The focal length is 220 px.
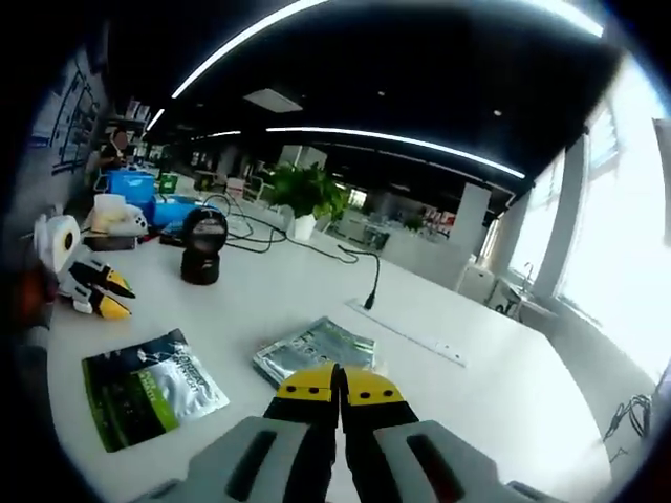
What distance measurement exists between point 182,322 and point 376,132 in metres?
4.255

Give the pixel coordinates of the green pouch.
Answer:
(152, 383)

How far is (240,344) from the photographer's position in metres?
0.254

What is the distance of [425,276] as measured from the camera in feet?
3.420

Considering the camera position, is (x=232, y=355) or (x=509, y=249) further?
(x=509, y=249)

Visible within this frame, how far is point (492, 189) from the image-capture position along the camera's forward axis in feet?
13.896

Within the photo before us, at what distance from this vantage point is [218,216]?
342 millimetres

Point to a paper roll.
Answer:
(53, 236)

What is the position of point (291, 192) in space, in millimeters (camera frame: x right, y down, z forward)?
(-216, -255, 814)

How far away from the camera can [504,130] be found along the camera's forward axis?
2128 mm

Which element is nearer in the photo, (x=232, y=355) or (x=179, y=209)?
(x=232, y=355)

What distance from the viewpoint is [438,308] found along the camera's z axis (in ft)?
2.086

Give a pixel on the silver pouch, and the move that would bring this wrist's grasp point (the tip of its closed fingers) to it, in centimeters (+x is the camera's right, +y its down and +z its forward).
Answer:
(315, 351), offset (-5.6, 7.0, 15.0)

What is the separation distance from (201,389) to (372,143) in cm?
501.2

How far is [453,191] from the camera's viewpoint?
4.613 m

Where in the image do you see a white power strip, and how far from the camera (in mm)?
(410, 335), 425 mm

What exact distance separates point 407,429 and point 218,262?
42.0 centimetres

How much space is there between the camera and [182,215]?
0.549 m

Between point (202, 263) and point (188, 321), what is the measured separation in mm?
128

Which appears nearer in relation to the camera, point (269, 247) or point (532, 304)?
point (269, 247)

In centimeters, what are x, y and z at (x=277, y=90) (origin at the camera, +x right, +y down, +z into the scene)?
(-118.0, -280.0, 278.7)
